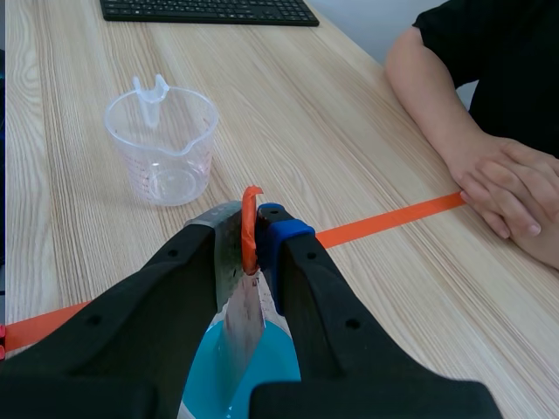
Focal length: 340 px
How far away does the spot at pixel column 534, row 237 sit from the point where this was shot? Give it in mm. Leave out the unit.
368
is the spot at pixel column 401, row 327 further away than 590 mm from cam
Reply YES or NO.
NO
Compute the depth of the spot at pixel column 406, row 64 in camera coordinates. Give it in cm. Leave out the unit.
54.8
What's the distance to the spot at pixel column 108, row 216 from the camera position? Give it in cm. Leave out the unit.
32.0
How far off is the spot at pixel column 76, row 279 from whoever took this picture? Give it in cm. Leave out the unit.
27.4
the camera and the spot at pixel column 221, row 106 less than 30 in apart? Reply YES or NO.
YES
